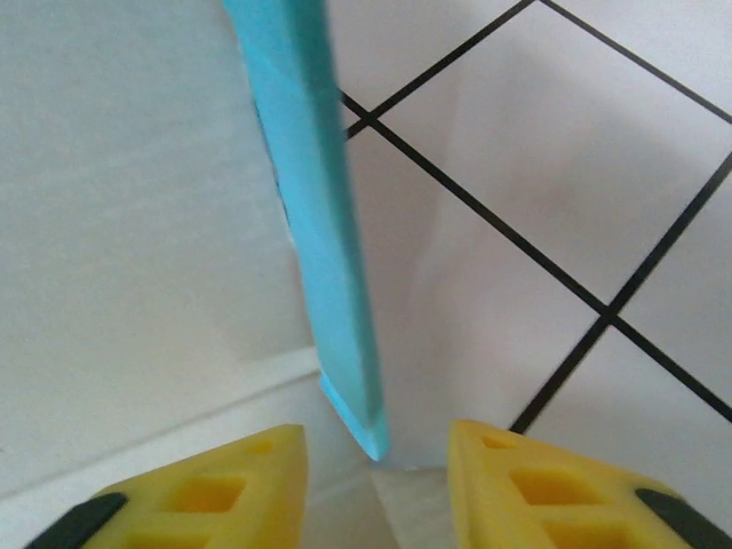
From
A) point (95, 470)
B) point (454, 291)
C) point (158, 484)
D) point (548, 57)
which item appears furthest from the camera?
point (548, 57)

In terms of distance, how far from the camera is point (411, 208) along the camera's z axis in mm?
143

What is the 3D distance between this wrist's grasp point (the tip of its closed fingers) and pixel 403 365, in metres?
0.033

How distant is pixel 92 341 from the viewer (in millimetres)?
121

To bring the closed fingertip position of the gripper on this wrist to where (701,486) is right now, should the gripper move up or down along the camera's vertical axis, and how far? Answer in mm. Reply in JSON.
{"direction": "down", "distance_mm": 19}

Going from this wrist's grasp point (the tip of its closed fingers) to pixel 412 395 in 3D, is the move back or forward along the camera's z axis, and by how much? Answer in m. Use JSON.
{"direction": "forward", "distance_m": 0.027}

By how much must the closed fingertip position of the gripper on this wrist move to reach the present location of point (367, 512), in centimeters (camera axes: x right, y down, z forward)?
(-0.2, 2.2, 1.6)

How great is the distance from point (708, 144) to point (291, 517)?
183 mm

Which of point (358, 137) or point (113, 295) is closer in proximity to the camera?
point (113, 295)

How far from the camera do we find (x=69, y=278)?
125mm

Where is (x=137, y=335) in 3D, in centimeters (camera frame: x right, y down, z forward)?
(-6.2, 1.5, 12.2)

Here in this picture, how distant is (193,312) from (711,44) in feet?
0.730

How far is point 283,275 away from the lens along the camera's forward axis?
13.2 centimetres

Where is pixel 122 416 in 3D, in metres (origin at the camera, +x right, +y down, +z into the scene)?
(-0.062, 0.035, 0.114)

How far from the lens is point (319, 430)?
0.379 feet

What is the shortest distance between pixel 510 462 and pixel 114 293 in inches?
4.34

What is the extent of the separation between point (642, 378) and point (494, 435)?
0.070 m

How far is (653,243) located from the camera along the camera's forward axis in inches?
5.65

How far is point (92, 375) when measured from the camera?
0.117 meters

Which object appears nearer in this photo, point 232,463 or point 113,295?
point 232,463

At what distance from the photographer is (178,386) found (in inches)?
4.63

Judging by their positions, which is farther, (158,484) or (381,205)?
(381,205)

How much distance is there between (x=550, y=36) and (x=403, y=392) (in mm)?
154

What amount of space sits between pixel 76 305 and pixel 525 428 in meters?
0.126

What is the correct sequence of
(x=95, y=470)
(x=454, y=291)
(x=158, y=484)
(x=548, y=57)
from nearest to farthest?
(x=158, y=484) → (x=95, y=470) → (x=454, y=291) → (x=548, y=57)

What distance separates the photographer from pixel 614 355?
0.128 meters

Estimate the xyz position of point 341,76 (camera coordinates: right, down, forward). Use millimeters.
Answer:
(-9, -74, 164)
